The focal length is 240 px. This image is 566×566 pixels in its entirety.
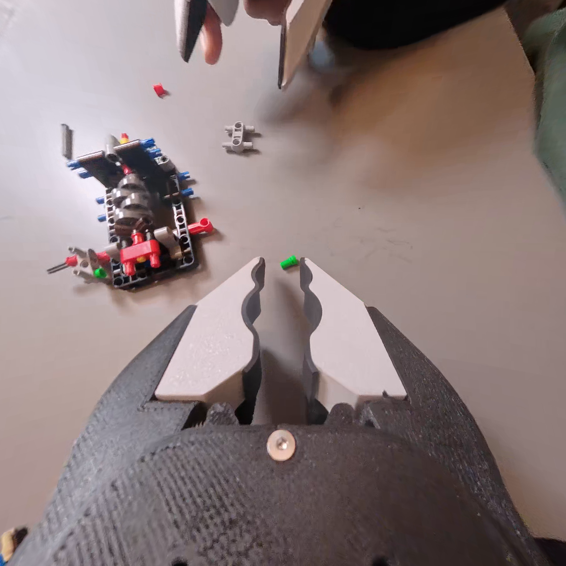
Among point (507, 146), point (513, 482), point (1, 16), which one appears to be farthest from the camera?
point (1, 16)

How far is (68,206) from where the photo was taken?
0.611 feet

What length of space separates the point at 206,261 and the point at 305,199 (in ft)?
0.28

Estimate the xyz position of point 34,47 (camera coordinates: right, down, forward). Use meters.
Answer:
(-0.247, -0.233, 0.235)

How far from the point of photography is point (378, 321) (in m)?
0.09

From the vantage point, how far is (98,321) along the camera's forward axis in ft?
0.53

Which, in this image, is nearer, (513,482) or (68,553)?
(68,553)

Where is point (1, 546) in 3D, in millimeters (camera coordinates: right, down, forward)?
(-154, 145, 130)

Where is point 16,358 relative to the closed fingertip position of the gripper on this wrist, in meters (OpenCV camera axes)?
(-0.177, 0.064, 0.005)

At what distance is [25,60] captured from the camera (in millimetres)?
231

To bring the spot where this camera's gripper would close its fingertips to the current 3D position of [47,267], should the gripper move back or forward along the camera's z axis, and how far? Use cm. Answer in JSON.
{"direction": "forward", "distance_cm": 2.1}

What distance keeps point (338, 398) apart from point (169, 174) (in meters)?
0.19

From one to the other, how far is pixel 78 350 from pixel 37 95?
0.24 m

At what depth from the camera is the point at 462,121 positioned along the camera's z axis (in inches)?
7.41

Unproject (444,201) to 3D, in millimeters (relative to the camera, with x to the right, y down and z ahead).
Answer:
(117, -59, 172)

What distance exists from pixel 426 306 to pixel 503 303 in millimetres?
48

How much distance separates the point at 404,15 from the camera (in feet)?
0.65

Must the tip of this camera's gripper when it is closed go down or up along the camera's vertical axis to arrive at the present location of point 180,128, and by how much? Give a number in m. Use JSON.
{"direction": "up", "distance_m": 0.116}

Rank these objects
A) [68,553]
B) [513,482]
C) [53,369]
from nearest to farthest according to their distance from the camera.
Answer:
[68,553] → [513,482] → [53,369]

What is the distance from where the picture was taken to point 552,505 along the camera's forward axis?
12.4 cm

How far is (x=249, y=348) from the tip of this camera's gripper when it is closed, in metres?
0.09

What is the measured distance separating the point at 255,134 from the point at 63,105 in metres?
0.18

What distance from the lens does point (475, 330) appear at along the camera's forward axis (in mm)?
148

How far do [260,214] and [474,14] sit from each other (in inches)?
10.60

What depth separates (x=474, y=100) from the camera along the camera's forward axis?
19.3 cm

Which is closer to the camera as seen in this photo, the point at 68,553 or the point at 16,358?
the point at 68,553
